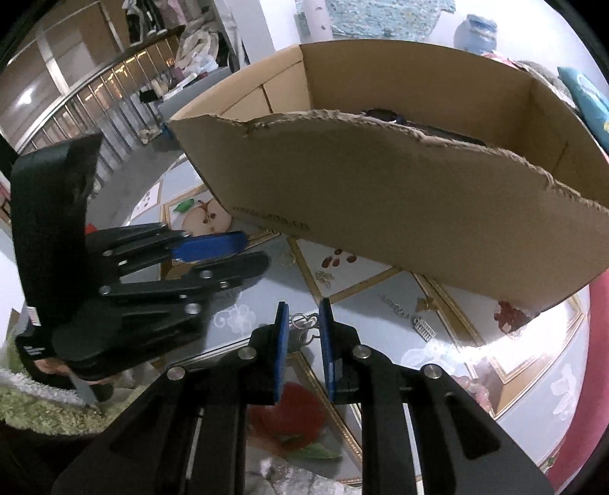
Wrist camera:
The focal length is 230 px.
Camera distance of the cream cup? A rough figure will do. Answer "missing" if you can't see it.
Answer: missing
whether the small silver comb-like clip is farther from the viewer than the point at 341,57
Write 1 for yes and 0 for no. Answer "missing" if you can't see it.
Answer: 0
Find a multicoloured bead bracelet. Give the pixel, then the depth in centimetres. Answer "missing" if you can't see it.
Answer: missing
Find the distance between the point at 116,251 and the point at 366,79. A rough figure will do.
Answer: ~31 cm
